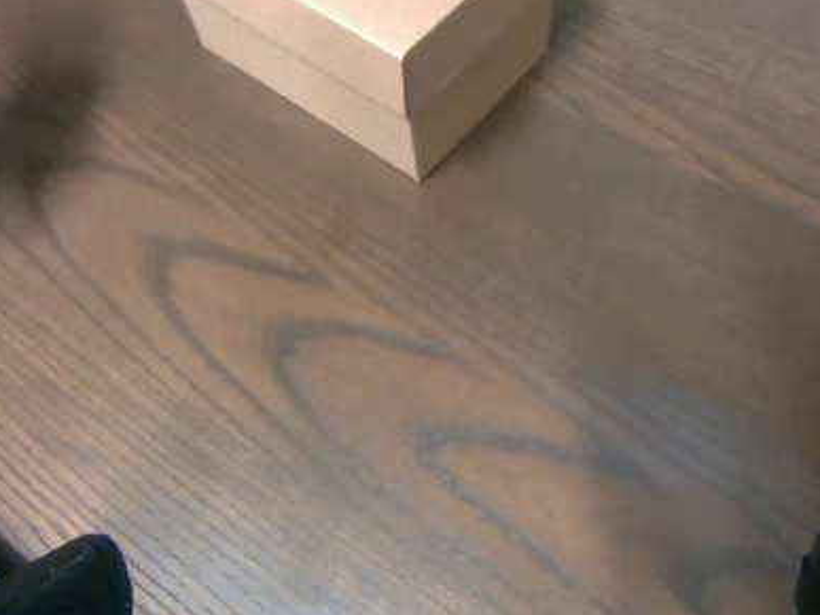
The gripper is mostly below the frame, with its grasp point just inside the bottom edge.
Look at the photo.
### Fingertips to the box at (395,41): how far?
28.6 centimetres

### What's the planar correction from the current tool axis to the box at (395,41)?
3.1 centimetres left; 6.3 centimetres up

